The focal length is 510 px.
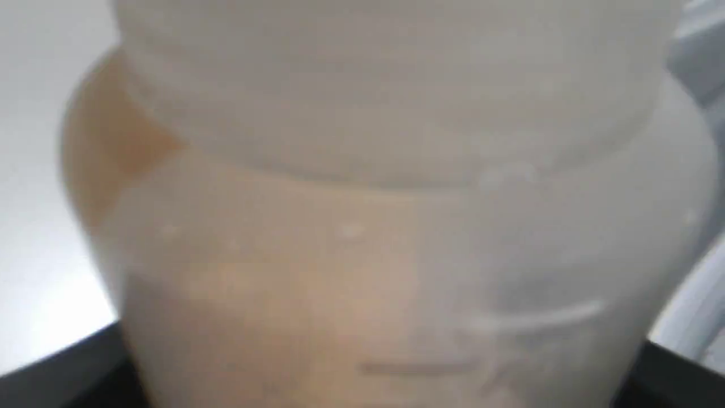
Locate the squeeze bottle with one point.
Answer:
(386, 226)

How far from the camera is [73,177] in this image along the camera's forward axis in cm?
27.4

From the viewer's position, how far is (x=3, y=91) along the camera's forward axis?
229 mm

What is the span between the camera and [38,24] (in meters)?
0.23

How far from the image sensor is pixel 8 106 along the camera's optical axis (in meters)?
0.23

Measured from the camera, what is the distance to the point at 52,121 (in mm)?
255

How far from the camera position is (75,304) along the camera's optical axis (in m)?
0.32

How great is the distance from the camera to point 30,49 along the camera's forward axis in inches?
9.10

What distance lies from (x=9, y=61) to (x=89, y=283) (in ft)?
0.49

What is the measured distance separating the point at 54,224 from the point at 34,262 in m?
0.02

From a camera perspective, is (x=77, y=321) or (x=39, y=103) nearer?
(x=39, y=103)

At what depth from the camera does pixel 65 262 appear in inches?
11.68

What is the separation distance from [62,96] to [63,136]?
0.071 ft

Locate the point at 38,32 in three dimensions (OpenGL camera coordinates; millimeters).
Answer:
(-148, 73, -232)

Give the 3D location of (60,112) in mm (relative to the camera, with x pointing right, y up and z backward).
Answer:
(-152, 40, -257)

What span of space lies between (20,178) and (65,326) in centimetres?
11.1

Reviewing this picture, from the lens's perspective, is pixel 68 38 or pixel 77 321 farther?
pixel 77 321
